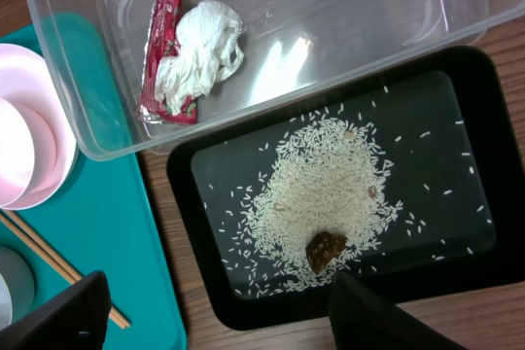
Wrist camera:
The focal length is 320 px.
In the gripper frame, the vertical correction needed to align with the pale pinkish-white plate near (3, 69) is 3 centimeters up.
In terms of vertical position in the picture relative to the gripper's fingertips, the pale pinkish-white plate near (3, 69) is further up.
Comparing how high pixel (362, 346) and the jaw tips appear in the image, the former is lower.
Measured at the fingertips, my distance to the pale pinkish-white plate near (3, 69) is 40 centimeters.
